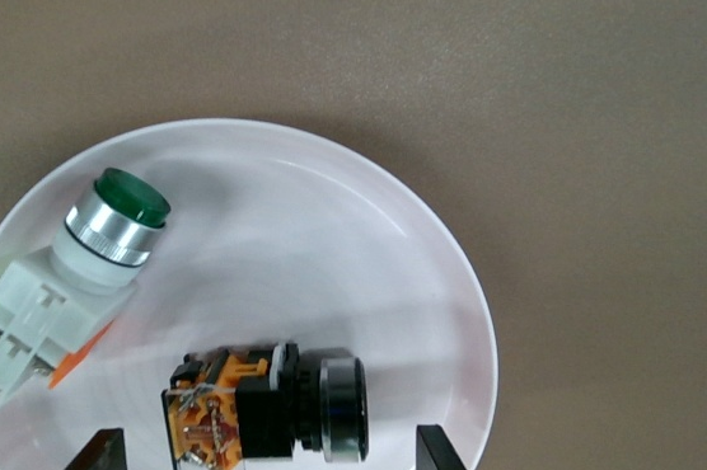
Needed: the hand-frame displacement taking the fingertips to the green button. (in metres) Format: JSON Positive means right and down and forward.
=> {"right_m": -0.041, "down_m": -0.079, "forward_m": -0.008}
